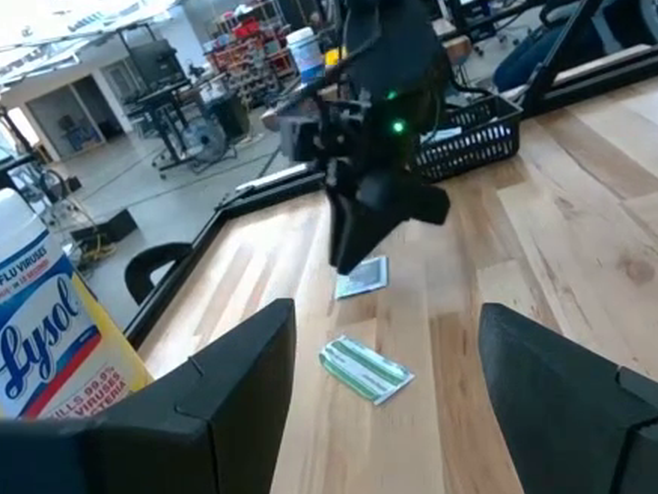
Question: distance camera pixel [366, 143]
I need it in centimeters. Just the number.
Answer: 39.5

Question: distance camera pixel [386, 380]
I need it in centimeters. Just the number.
Answer: 35.1

Question: distance camera the packet at pixel [363, 279]
I need it in centimeters. Just the number.
Answer: 49.1

Question: distance camera pixel [201, 455]
I need it in centimeters. Just the number.
Answer: 5.3

Question: distance camera pixel [539, 312]
I need it in centimeters. Just the number.
Answer: 34.6

Question: distance camera pixel [207, 14]
I need it in centimeters. Just the number.
Answer: 471.9

Question: Quick one: depth of pixel [390, 189]? I need it in centimeters. Just the number.
Answer: 36.0

Question: Checking: how far is pixel [413, 15] from my camera right now? I need it in centimeters. Just the number.
Answer: 32.3

